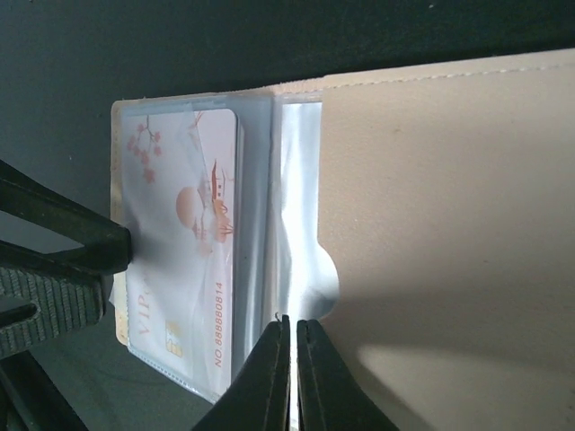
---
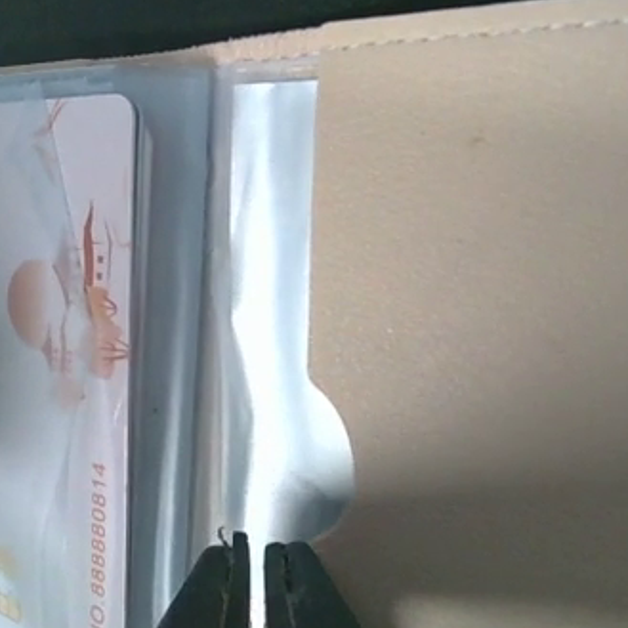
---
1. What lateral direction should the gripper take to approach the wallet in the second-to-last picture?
Right
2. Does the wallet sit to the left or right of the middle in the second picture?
Right
